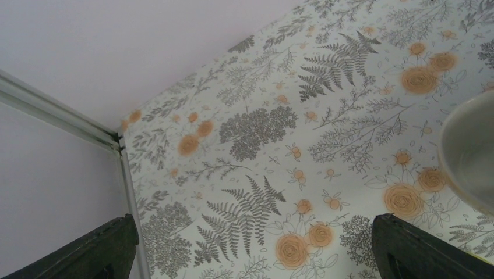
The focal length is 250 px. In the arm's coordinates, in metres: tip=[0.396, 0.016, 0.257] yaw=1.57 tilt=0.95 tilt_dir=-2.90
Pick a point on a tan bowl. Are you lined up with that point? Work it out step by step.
Tan bowl: at (465, 148)
Spot straight below the gripper: (320, 256)
Offset right in the image ≈ 0.156 m
Offset up in the image ≈ 0.090 m
Image right, in the arm's axes = (cos(yaw), sin(yaw)) = (cos(1.57), sin(1.57)) = (0.001, 1.000)
Image up, in the arm's axes = (-sin(yaw), cos(yaw)) = (-1.000, 0.001)
Move = offset right × image right + offset up × image up = 0.156 × (0.001, 1.000) + 0.090 × (-1.000, 0.001) = (-0.090, 0.156) m
New position = tip + move = (0.396, 0.016) + (-0.090, 0.156) = (0.306, 0.172) m
Length of the move = √((-0.090)² + 0.156²) = 0.180 m
Lined up (within 0.02 m)? 0.180 ≥ 0.02, so no
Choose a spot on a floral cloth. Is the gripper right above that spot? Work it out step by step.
Floral cloth: at (282, 146)
Spot straight below the gripper: (320, 256)
Offset right in the image ≈ -0.036 m
Offset up in the image ≈ 0.149 m
Image right, in the arm's axes = (cos(yaw), sin(yaw)) = (cos(1.57), sin(1.57)) = (0.001, 1.000)
Image up, in the arm's axes = (-sin(yaw), cos(yaw)) = (-1.000, 0.001)
Move = offset right × image right + offset up × image up = -0.036 × (0.001, 1.000) + 0.149 × (-1.000, 0.001) = (-0.149, -0.036) m
New position = tip + move = (0.396, 0.016) + (-0.149, -0.036) = (0.247, -0.020) m
Length of the move = √((-0.149)² + (-0.036)²) = 0.153 m
Lined up (within 0.02 m)? 0.153 ≥ 0.02, so no
